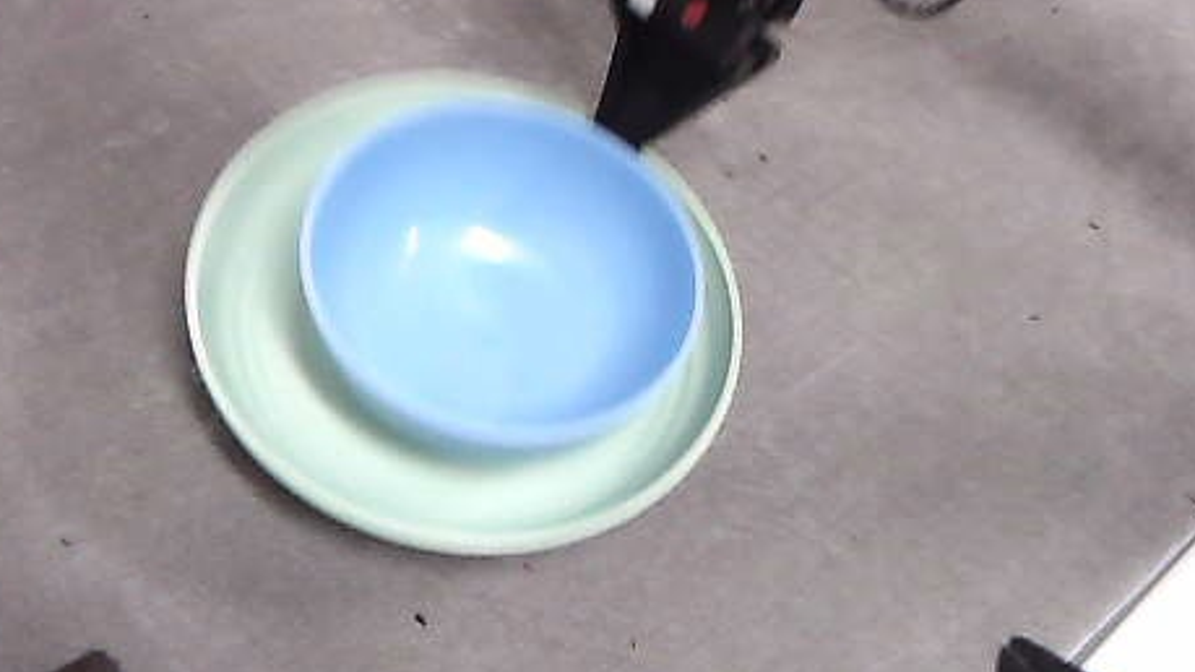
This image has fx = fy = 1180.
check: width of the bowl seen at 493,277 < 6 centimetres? Nope
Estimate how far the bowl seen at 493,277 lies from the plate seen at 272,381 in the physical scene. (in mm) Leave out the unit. 98
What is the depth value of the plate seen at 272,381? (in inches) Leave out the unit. 17.3
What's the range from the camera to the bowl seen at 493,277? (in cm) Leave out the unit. 47.8
